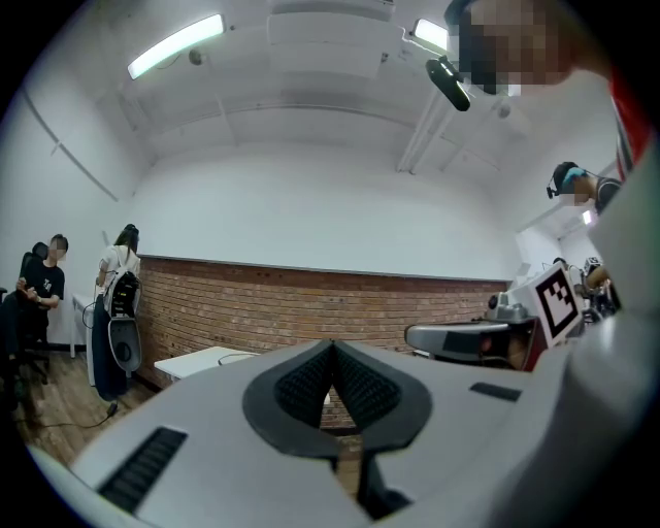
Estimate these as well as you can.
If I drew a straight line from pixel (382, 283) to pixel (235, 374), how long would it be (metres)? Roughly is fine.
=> 1.49 m
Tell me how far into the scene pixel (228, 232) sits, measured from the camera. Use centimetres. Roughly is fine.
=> 131 cm
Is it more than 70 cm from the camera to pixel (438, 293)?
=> yes
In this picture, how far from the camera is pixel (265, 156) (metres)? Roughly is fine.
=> 1.69 m
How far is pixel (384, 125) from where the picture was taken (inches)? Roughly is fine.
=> 61 in
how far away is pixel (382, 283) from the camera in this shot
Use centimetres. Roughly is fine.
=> 145 cm
